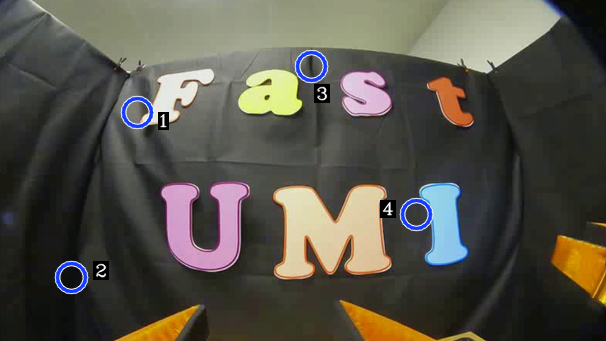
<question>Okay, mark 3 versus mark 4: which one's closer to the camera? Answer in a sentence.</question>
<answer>Measured from the camera, the closer of mark 3 and mark 4 is mark 4.</answer>
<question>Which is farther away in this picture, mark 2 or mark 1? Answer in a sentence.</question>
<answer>Between mark 2 and mark 1, the one lying at greater depth is mark 1.</answer>
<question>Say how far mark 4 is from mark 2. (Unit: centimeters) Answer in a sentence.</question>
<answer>From mark 4 to mark 2 it is 123 centimeters.</answer>
